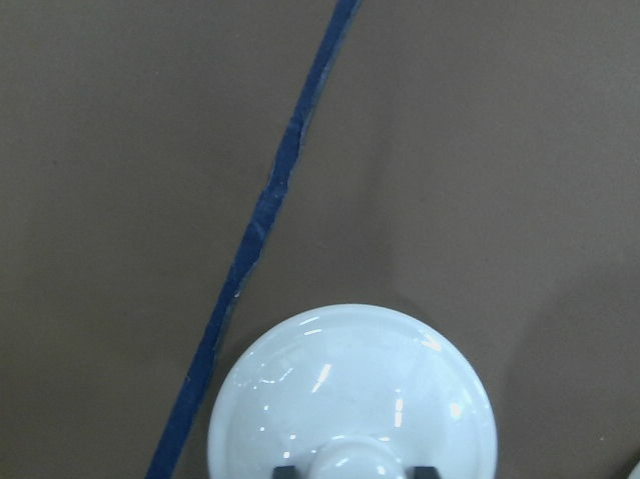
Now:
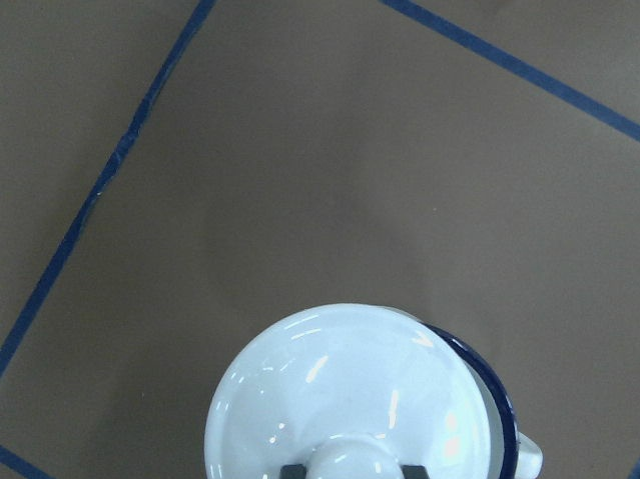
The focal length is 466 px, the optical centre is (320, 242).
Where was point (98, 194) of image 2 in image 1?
[235, 297]
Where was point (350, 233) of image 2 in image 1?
out of view
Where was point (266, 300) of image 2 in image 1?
[541, 435]
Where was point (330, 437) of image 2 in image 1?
moved
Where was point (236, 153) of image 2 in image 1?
[458, 200]
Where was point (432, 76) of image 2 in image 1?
out of view
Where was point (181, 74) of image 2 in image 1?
[348, 81]
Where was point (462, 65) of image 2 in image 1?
out of view
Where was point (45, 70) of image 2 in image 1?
[114, 101]
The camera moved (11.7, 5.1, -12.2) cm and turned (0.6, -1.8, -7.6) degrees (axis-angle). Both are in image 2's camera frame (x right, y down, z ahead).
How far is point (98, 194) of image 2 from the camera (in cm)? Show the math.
In image 1: (235, 297)
Lens distortion: small
With the camera's turn undone = (235, 297) rotated by (-0.6, 1.8, 7.6) degrees = (243, 291)
Parallax in x = 243 - 98 = 145 px
Pixels from centre = 243 - 320 = -77 px
Depth = (focal length * move right - pixels from centre * move ahead) / parallax = (466 * 11.7 - (-77) * (-12.2)) / 145 = (5452.2 - 939.4) / 145 = 4512.8 / 145 = 31.1 cm
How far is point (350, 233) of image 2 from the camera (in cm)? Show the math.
In image 1: out of view, so can't triangulate
Depth ≈ 30.1 cm
